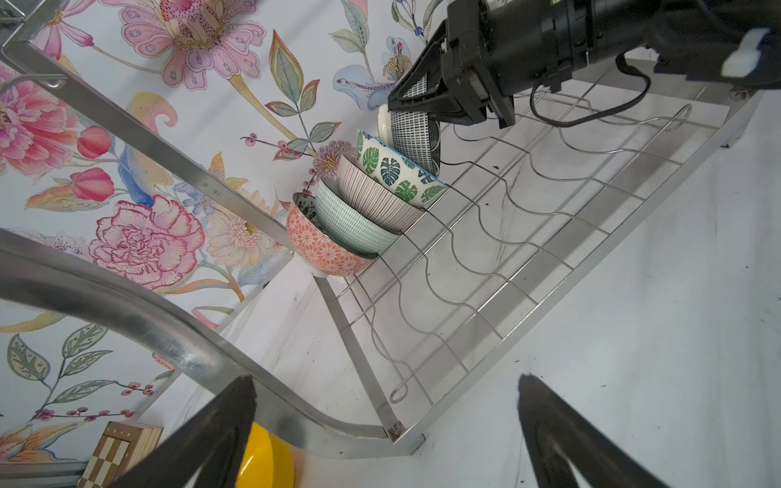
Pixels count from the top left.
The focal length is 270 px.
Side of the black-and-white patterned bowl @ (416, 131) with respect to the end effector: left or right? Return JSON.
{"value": "right"}
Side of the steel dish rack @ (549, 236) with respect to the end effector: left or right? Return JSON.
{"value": "right"}
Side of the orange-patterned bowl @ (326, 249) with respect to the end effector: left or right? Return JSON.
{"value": "left"}
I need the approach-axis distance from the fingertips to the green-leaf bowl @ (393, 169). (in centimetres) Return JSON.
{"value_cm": 21.2}
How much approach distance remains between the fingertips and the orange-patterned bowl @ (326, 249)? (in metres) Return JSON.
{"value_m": 0.179}
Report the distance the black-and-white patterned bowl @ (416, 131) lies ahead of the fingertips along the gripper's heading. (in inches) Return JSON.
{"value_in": 8.8}
